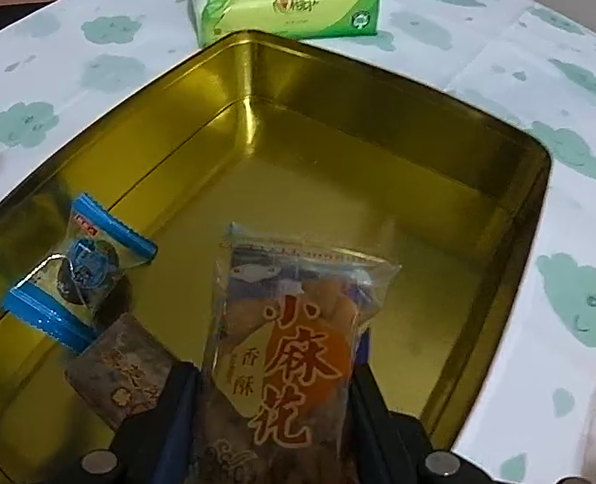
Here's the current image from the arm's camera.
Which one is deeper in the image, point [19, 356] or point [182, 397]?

point [19, 356]

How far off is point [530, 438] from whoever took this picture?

15.6 cm

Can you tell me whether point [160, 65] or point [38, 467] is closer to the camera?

point [38, 467]

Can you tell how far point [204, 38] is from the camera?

30.4 cm

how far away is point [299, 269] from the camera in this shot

12.6 cm

